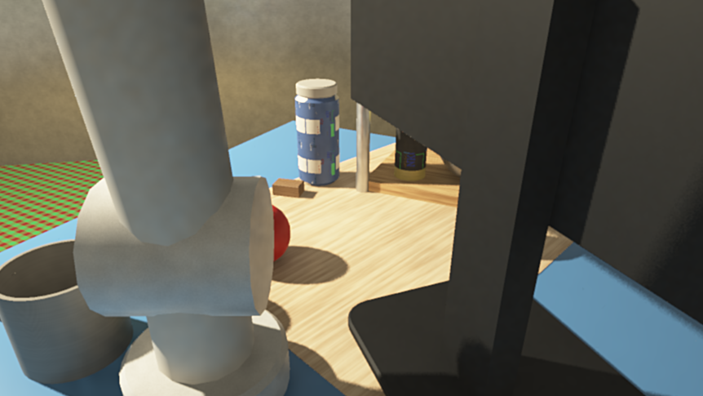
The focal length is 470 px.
The block located at <288, 188> appears at a camera distance of 63.5 cm.
The segment joining the mug located at <55, 321> and the jar located at <317, 131> has a length of 38.6 cm.
The jar located at <317, 131> has a depth from the camera of 63.3 cm.
The depth of the mug located at <55, 321> is 33.0 cm.
Between the point at <391, 156> and the point at <91, 14>, the lens is nearest to the point at <91, 14>.
Comparing the point at <124, 254> and the point at <124, 323>, the more distant object is the point at <124, 323>.
